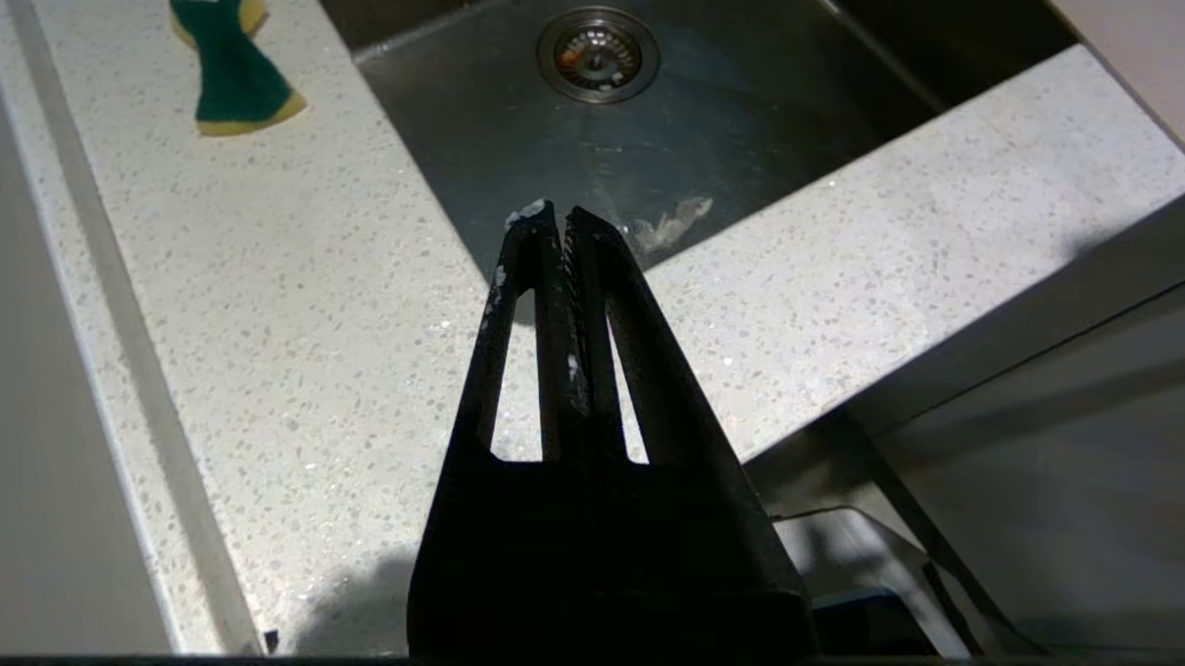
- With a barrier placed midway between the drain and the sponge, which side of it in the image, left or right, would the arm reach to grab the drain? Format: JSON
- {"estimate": "right"}
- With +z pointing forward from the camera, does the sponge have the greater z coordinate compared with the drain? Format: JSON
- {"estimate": "no"}
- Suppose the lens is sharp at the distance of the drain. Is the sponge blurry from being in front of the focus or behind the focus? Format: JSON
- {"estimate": "in front of the focus"}
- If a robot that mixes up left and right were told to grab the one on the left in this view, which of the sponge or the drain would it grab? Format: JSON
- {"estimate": "the drain"}
